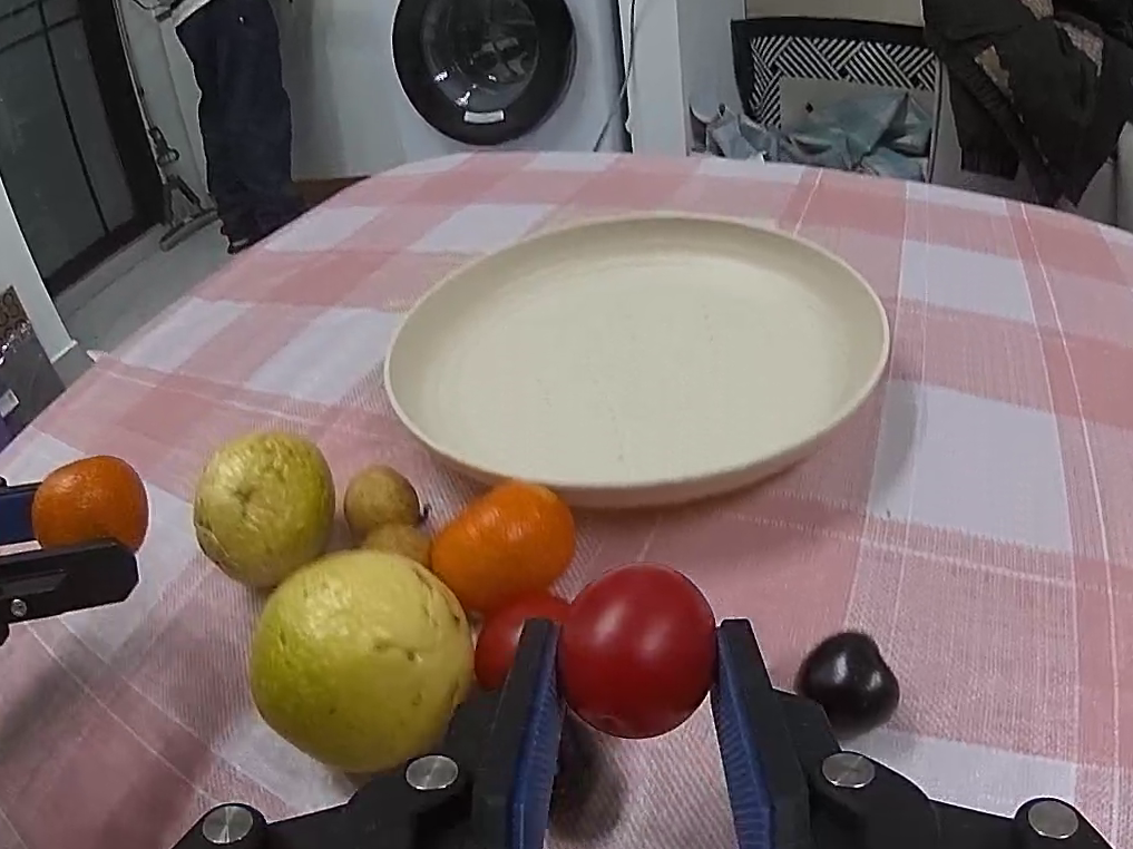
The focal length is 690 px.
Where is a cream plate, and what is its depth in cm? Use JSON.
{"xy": [637, 359], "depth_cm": 27.6}
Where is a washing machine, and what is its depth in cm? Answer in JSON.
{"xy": [492, 30], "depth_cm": 143.5}
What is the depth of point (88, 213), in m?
1.659
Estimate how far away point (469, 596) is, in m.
0.170
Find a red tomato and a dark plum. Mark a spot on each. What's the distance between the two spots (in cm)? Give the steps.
Red tomato: at (640, 651), depth: about 10.1 cm
Dark plum: at (849, 684), depth: about 14.5 cm
Gap across the image: about 5.2 cm
Depth gap = 14.5 - 10.1 = 4.4 cm
Total distance = sqrt(gap across the image^2 + depth gap^2) = sqrt(5.2^2 + 4.4^2) = 6.8 cm
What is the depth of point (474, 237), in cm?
40.1
